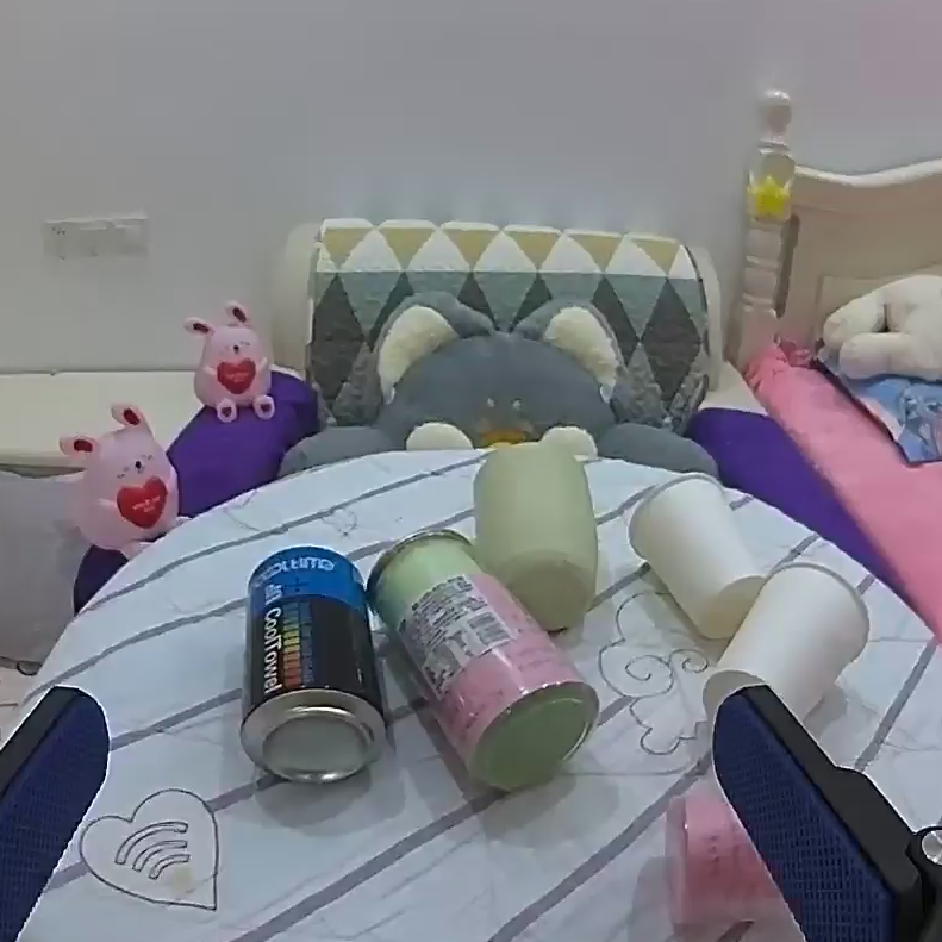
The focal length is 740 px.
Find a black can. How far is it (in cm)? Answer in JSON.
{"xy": [312, 688], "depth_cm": 30.0}
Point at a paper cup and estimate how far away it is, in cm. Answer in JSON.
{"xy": [809, 624], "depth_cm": 32.6}
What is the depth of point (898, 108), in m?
1.05
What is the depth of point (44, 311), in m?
1.46
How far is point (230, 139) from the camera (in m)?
1.25
